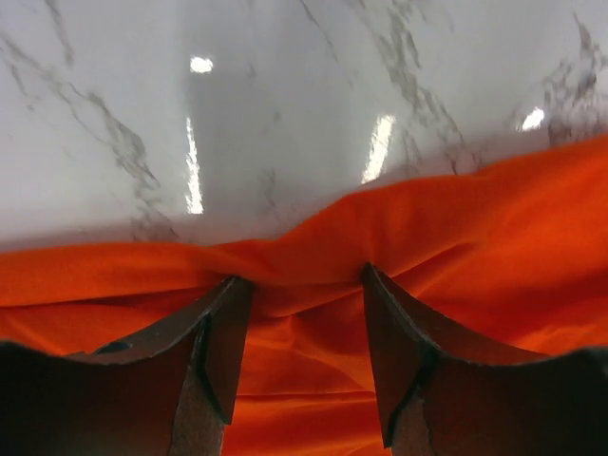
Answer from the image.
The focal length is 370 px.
Prompt: Order point (x=426, y=129) and point (x=494, y=348) by distance to the camera: which is closest?
Response: point (x=494, y=348)

Prompt: Find the difference in distance from the camera, point (x=393, y=126) versus point (x=215, y=395). (in inches) Digits only.
Response: 1.3

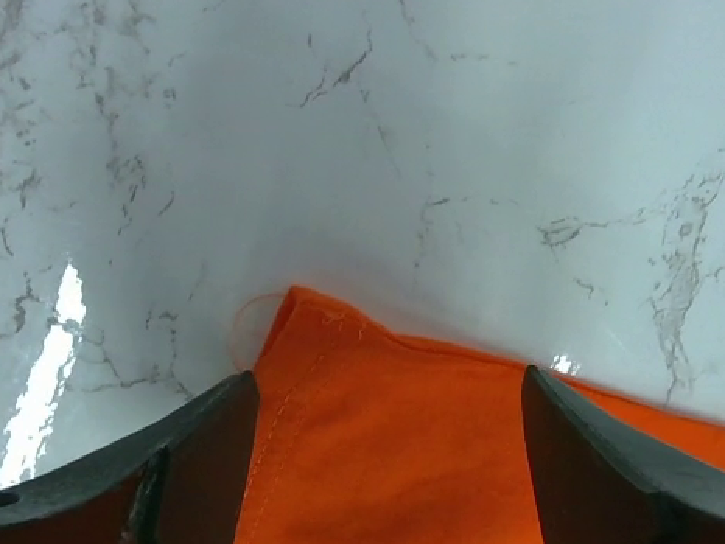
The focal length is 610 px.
Prompt: Find the difference in distance from the camera, point (x=279, y=109) versus point (x=185, y=453). (in inches) Digits only.
Response: 1.6

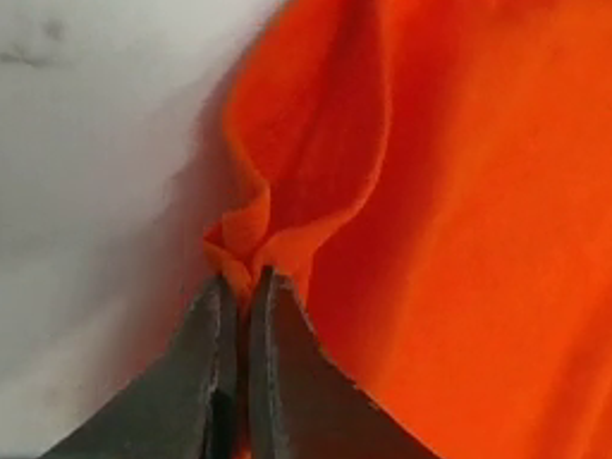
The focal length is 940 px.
Prompt: Find the difference in distance from the camera, point (x=44, y=268) versus point (x=218, y=340). (in inches) Digits only.
Response: 1.3

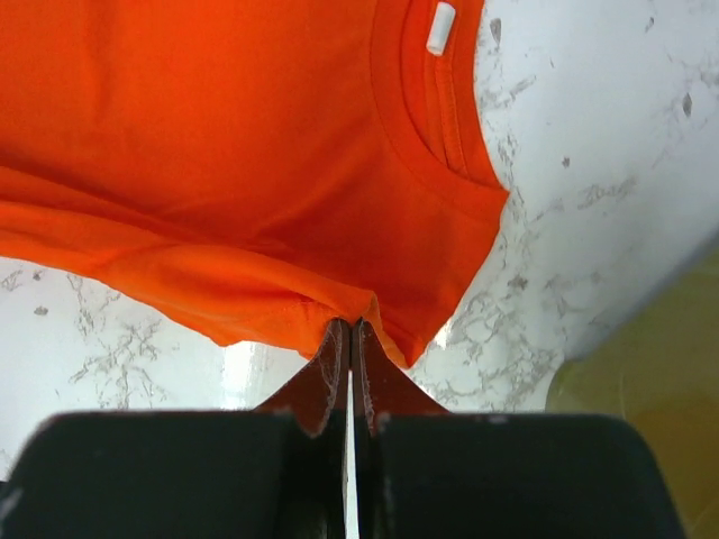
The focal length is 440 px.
Prompt: Find the difference in distance from the camera, point (x=666, y=155) versus point (x=625, y=476). (in inches) Digits only.
Response: 9.6

